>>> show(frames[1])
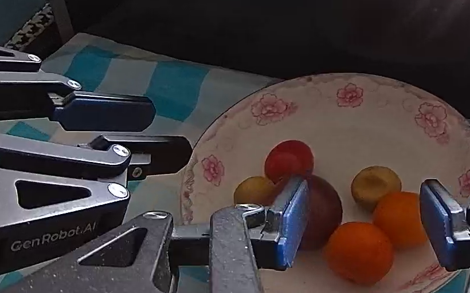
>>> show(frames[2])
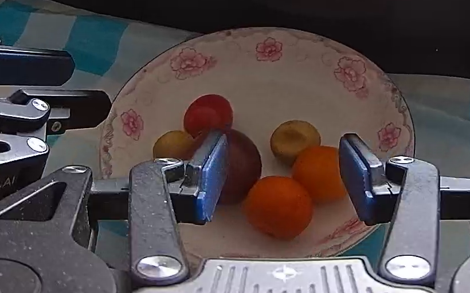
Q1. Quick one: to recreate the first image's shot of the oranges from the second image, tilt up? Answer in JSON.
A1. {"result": "yes"}

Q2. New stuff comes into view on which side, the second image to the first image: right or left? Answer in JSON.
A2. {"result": "left"}

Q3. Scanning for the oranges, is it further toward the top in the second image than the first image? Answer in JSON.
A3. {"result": "yes"}

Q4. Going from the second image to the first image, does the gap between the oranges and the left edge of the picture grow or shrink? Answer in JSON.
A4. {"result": "grow"}

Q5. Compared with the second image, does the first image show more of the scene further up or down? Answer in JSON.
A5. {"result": "up"}

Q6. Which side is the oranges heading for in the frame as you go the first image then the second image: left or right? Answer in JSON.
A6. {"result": "left"}

